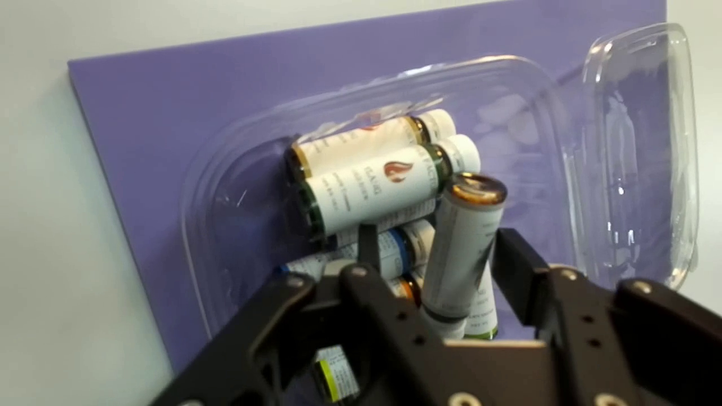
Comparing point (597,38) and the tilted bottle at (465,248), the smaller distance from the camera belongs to the tilted bottle at (465,248).
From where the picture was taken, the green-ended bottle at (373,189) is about 160 millimeters away.
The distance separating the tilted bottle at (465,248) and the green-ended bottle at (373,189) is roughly 43 millimeters.
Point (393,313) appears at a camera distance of 97 millimeters.
